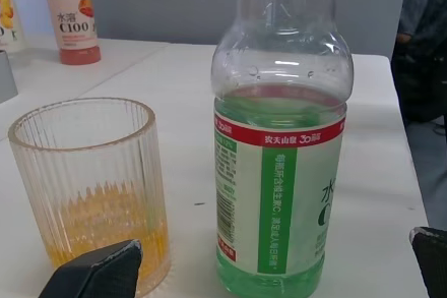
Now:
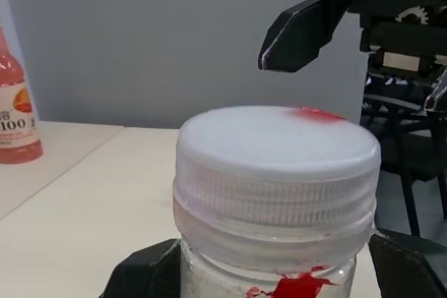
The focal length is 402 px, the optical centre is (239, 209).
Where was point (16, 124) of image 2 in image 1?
[81, 27]
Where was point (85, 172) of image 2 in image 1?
[141, 71]
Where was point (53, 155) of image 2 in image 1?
[109, 61]
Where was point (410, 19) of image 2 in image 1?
out of view
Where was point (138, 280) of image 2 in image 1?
on the gripper
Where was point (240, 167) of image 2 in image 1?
out of view
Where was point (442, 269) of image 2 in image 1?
on the gripper
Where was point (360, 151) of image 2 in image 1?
out of view
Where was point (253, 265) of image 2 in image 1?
out of view
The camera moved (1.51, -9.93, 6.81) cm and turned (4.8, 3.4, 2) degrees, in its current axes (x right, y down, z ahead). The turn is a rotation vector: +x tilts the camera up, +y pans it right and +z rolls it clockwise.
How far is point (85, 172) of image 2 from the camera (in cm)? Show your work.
Same point in image 1: (141, 71)
Lens distortion: small
With the camera's turn undone = (141, 71) rotated by (-4.8, -3.4, -2) degrees = (114, 110)
Disparity in y = 110 − 172 = -62 px
Pixels from centre = 110 − 209 = -99 px
Depth = (focal length × move down − pixels from centre × move ahead) / disparity = (402 × (-9.93) − (-99) × 6.81) / (-62) = (-3991.86 − (-674.19)) / (-62) = -3317.67 / (-62) = 53.5 cm
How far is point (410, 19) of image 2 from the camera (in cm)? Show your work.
Same point in image 1: out of view, so can't triangulate
Estimated depth ≈ 20.6 cm
